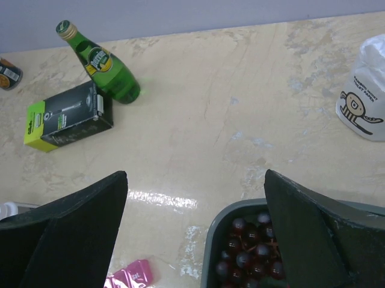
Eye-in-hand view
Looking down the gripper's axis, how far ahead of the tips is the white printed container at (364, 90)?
15.3 cm forward.

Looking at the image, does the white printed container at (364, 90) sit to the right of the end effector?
yes

